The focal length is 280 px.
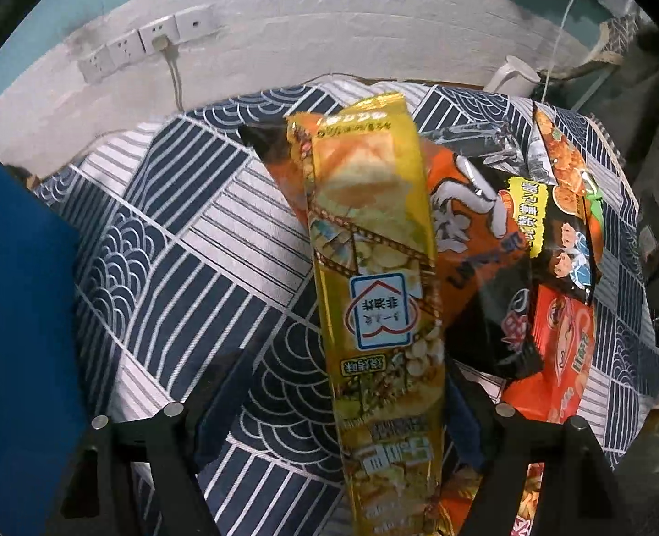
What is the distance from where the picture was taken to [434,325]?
0.08 meters

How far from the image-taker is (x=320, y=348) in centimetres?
14.3

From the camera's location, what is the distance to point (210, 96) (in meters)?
0.60

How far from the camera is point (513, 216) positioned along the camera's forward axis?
150 millimetres

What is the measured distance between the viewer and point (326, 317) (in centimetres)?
8.8

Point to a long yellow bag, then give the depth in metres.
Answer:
(376, 290), 0.085 metres

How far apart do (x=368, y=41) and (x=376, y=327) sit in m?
0.77

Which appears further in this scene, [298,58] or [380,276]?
[298,58]

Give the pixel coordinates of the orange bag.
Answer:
(473, 225)

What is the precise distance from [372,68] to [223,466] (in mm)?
870

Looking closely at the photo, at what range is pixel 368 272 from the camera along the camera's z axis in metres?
0.09

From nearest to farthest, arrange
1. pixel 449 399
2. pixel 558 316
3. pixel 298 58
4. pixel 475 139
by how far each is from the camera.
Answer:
pixel 449 399 → pixel 558 316 → pixel 475 139 → pixel 298 58

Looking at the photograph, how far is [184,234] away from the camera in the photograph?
0.14m

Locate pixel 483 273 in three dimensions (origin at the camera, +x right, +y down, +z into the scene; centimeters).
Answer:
(6.3, 0.2, 10.3)

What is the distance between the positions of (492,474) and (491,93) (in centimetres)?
32.3

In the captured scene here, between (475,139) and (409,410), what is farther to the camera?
(475,139)

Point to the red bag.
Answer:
(564, 349)

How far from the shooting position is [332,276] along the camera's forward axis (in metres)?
0.09

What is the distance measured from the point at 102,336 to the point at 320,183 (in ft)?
0.54

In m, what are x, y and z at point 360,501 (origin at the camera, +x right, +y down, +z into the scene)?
(0.012, 0.095, 0.085)
